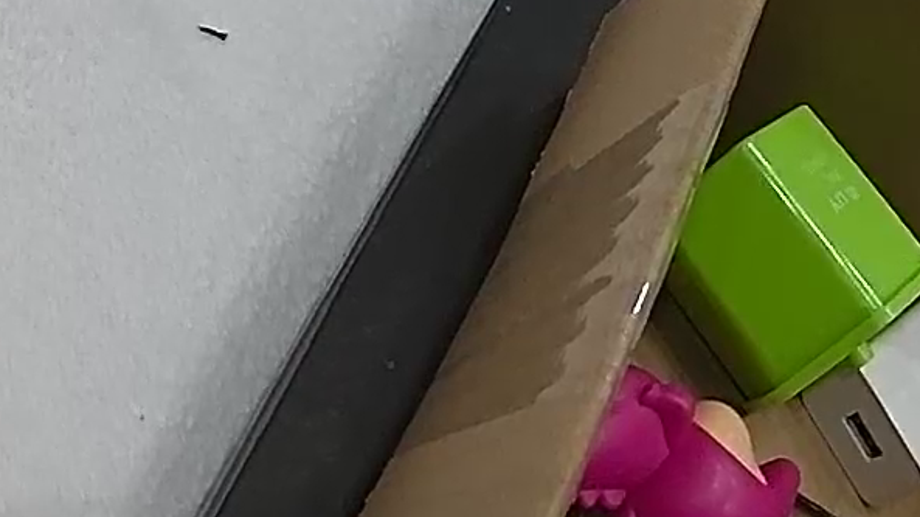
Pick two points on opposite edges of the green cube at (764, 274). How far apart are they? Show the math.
Physical size ≈ 4.8 cm
Edge pixels: (698, 331), (871, 184)
Size in pixels = √((871 − 698)² + (331 − 184)²) = 227 px
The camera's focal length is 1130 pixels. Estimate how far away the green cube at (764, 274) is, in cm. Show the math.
Distance from the camera = focal length × physical size ÷ size in pixels = 1130 × 4.8 ÷ 227 = 23.9 cm
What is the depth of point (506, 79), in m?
0.26
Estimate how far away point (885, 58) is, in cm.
22.2
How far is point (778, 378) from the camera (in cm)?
22.4
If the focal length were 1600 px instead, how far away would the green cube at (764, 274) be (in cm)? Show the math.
Distance from the camera = focal length × physical size ÷ size in pixels = 1600 × 4.8 ÷ 227 = 33.8 cm
